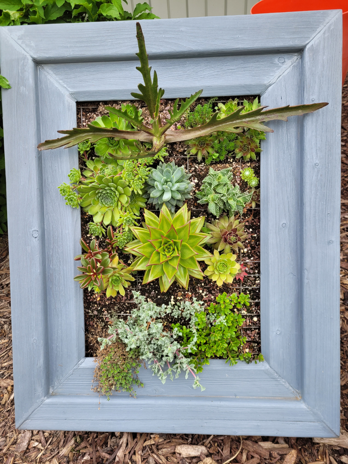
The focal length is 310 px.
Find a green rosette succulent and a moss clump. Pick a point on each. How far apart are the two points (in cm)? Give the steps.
Green rosette succulent: pixel (169, 247), depth ≈ 43.4 cm
Moss clump: pixel (117, 370), depth ≈ 44.6 cm
Difference across the image ≈ 19.4 cm
Depth difference = 44.6 - 43.4 = 1.2 cm
Total distance = √(difference across the image² + depth difference²) = √(19.4² + 1.2²) = 19.4 cm
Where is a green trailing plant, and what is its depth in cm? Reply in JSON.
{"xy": [175, 115], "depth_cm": 40.3}
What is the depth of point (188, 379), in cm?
46.2
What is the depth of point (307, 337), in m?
0.452
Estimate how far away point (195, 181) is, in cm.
47.6
